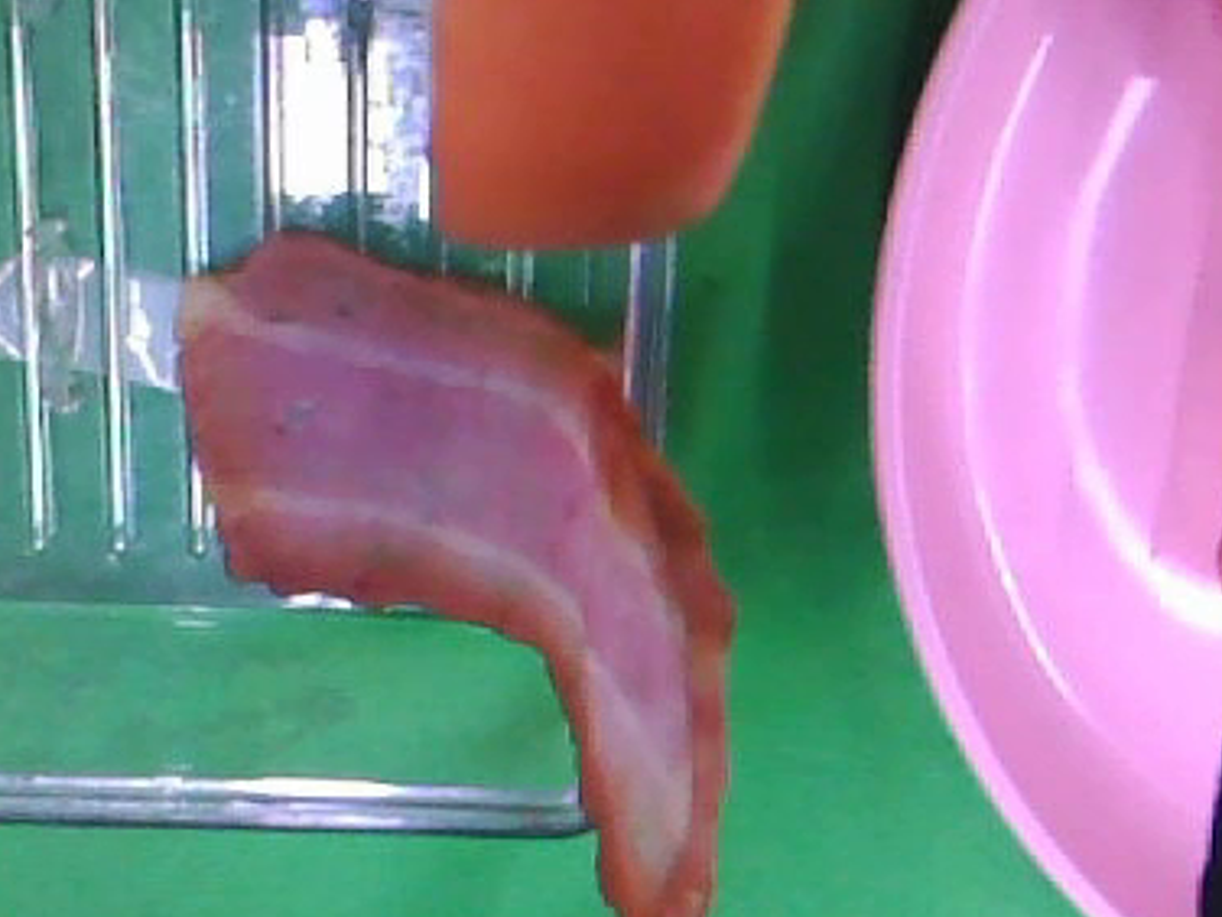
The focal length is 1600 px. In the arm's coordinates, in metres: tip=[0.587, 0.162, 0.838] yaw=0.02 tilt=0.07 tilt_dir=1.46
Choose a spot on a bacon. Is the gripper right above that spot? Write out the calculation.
Bacon: pixel (411, 440)
Going straight down, the gripper lands at: (566, 525)
Gap right in the image ~ -0.021 m
Gap up in the image ~ -0.001 m
Image right, in the arm's axes = (cos(yaw), sin(yaw)) = (cos(0.02), sin(0.02)) = (1.000, 0.020)
Image up, in the arm's axes = (-sin(yaw), cos(yaw)) = (-0.020, 1.000)
Move = gap right * image right + gap up * image up = -0.021 * (1.000, 0.020) + (-0.001) * (-0.020, 1.000) = (-0.021, -0.001) m
Goal = tip + move = (0.587, 0.162) + (-0.021, -0.001) = (0.566, 0.161) m
Length of the move = sqrt((-0.021)**2 + (-0.001)**2) = 0.021 m
Lined up (within 0.02 m)? 0.021 >= 0.02, so no
